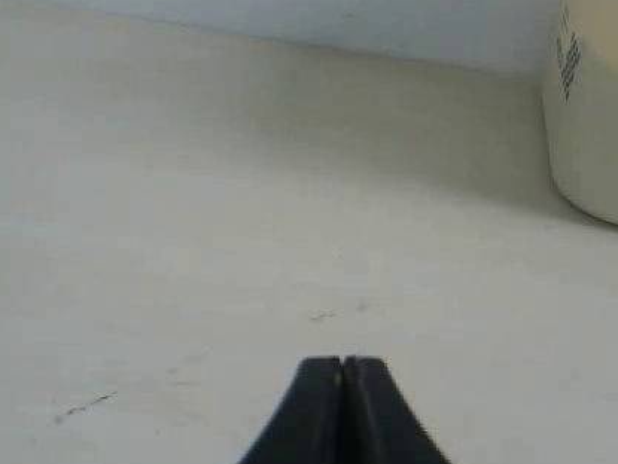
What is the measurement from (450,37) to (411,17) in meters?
0.040

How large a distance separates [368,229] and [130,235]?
141 mm

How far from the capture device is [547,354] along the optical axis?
1.239 feet

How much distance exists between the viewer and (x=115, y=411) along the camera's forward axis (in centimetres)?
32.6

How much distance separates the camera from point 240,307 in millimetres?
384

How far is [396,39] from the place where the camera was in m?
0.659

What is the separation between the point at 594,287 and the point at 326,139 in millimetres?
215

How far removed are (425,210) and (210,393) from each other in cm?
20.0

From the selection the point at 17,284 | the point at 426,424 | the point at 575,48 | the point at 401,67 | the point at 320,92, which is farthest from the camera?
the point at 401,67

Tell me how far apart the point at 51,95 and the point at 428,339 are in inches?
13.24

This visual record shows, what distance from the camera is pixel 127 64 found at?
59.6 cm

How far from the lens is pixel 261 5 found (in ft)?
2.143

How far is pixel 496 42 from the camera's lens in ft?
2.136

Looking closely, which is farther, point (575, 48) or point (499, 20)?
point (499, 20)

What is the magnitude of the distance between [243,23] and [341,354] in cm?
39.9

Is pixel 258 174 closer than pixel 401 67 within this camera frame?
Yes

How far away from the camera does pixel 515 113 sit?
598 mm

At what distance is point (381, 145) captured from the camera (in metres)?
0.535

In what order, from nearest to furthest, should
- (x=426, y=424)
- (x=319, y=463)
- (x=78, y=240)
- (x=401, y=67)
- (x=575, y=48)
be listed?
(x=319, y=463)
(x=426, y=424)
(x=78, y=240)
(x=575, y=48)
(x=401, y=67)

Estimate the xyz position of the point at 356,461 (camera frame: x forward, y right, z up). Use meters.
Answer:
(0.090, 0.006, -0.028)

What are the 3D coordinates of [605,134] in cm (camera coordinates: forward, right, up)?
(44.8, 18.4, 6.1)

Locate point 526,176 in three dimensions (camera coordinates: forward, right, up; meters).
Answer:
(0.519, 0.156, 0.040)

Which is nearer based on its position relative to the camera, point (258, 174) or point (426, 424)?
point (426, 424)
